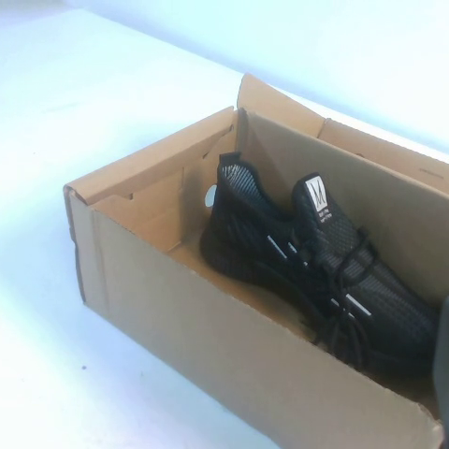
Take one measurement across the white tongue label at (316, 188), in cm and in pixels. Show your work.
Real size ≈ 2.8 cm
Endpoints: (312, 178), (323, 207)
Apparent size = sqrt((323 - 312)^2 + (207 - 178)^2) = 31 px
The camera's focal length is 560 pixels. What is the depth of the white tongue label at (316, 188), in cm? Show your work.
Distance from the camera = focal length * real size / apparent size = 560 * 2.8 / 31 = 50.6 cm
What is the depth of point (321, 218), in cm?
47.8
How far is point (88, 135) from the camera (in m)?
0.748
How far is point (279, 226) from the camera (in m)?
0.493
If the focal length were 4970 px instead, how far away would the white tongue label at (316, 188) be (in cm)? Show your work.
Distance from the camera = focal length * real size / apparent size = 4970 * 2.8 / 31 = 448.9 cm
